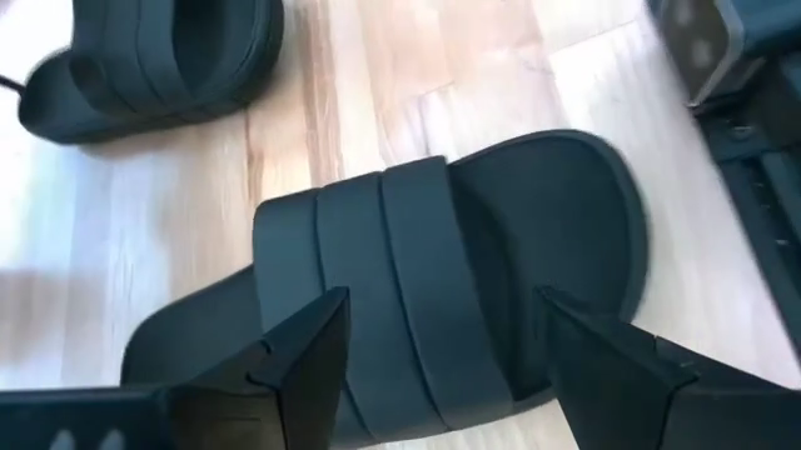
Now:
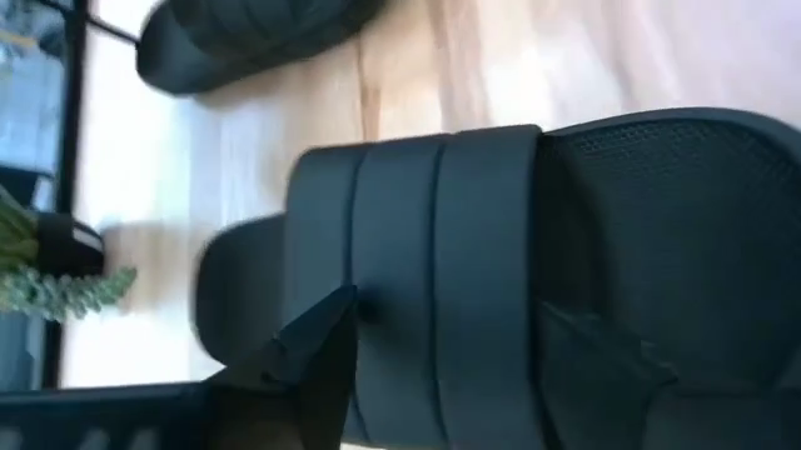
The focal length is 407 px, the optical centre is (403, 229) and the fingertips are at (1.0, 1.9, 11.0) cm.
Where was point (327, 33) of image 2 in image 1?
[219, 106]
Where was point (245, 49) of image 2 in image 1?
[141, 112]
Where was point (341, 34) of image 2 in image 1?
[231, 108]
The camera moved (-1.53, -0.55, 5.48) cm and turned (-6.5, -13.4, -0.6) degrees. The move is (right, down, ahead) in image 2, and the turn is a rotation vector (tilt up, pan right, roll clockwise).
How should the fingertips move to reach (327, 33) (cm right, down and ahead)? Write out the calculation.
Same point in image 1: (219, 106)
Lens distortion: small
Without the rotation = (219, 106) rotated by (6.5, 13.4, 0.6) degrees = (321, 63)
Parallax in y = 63 − 33 = 30 px
Pixels from centre = 63 − 229 = -166 px
Depth = (focal length × move down − pixels from centre × move ahead) ÷ parallax = (407 × (-0.55) − (-166) × 5.48) ÷ 30 = (-223.85 − (-909.68)) ÷ 30 = 685.83 ÷ 30 = 22.9 cm
Right of the camera = (x − centre x) × depth ÷ focal length = (327 − 403) × 22.9 ÷ 407 = -4.3 cm
Down from the camera = (y − centre y) × depth ÷ focal length = (33 − 229) × 22.9 ÷ 407 = -11.0 cm
From the fingertips = (right, down, depth) − fingertips = (-4.3, -11.0, 22.9) − (1.0, 1.9, 11.0) = (-5.3, -12.9, 11.9) cm
Would closing now pinch that exact spot? no
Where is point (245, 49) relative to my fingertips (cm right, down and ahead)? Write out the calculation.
Same point in image 1: (141, 112)
Lens distortion: small
Without the rotation = (141, 112) rotated by (6.5, 13.4, 0.6) degrees = (254, 74)
Parallax in y = 74 − 49 = 25 px
Pixels from centre = 74 − 229 = -155 px
Depth = (focal length × move down − pixels from centre × move ahead) ÷ parallax = (407 × (-0.55) − (-155) × 5.48) ÷ 25 = (-223.85 − (-849.4)) ÷ 25 = 625.55 ÷ 25 = 25.0 cm
Right of the camera ≈ -9.8 cm
Down from the camera ≈ -11.2 cm
From the fingertips = (right, down, depth) − fingertips = (-9.8, -11.2, 25.0) − (1.0, 1.9, 11.0) = (-10.8, -13.1, 14.0) cm
Would closing now pinch that exact spot? no
